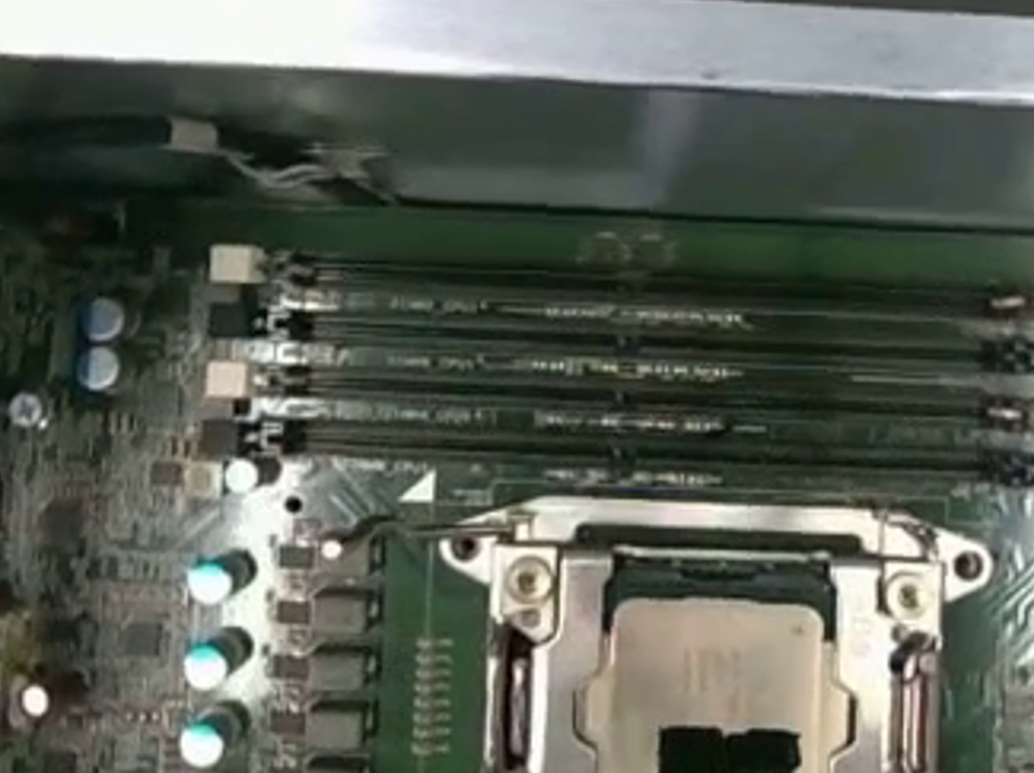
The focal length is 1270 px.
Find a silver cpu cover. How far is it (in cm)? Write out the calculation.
Position in the image: (644, 615)
Opposite edges: (487, 694), (935, 708)
Size in pixels = sqrt((935 - 487)^2 + (708 - 694)^2) = 448 px
Physical size ≈ 8.2 cm
Distance = focal length * physical size / size in pixels = 1270 * 8.2 / 448 = 23.2 cm
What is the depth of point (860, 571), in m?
0.229
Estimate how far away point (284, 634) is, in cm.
23.2
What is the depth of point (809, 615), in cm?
22.8
